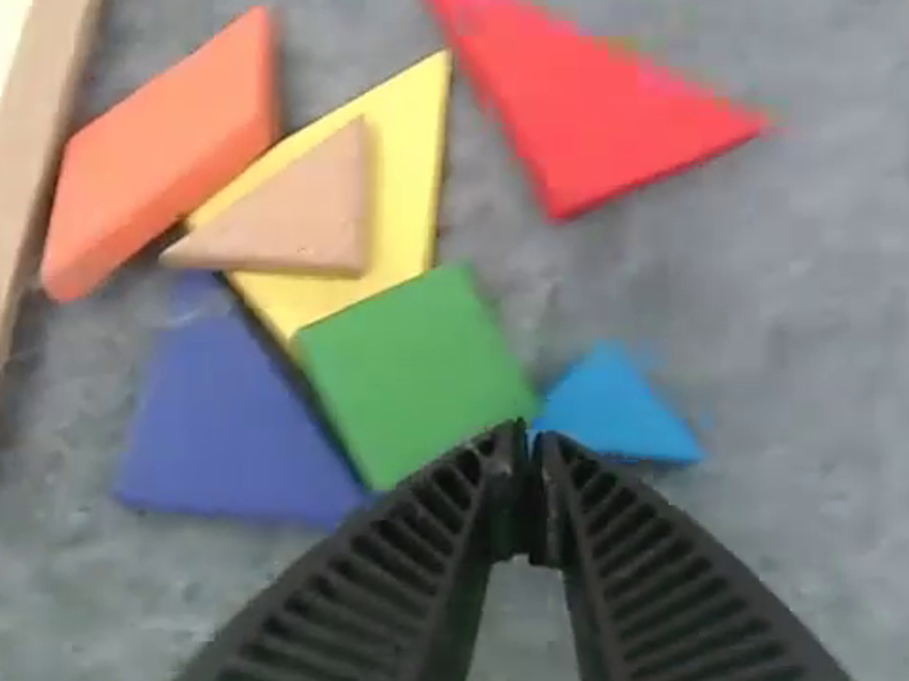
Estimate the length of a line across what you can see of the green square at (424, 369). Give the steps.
Actual span ≈ 3.8 cm
Endpoints: (327, 417), (501, 333)
Apparent span = √((501 - 327)² + (417 - 333)²) = 193 px
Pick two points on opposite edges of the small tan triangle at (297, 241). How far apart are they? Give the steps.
Actual span ≈ 2.0 cm
Endpoints: (259, 185), (319, 273)
Apparent span = √((319 - 259)² + (273 - 185)²) = 107 px
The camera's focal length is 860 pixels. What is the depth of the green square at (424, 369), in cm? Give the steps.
Depth = focal length × actual span / apparent span = 860 × 3.8 / 193 = 16.9 cm
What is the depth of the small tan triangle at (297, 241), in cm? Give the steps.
Depth = focal length × actual span / apparent span = 860 × 2.0 / 107 = 16.1 cm
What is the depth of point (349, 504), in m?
0.161
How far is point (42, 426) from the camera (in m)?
0.154
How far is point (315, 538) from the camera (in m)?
0.164
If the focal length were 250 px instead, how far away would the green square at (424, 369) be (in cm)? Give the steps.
Depth = focal length × actual span / apparent span = 250 × 3.8 / 193 = 4.9 cm
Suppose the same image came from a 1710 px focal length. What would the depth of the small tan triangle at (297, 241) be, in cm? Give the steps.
Depth = focal length × actual span / apparent span = 1710 × 2.0 / 107 = 32.0 cm
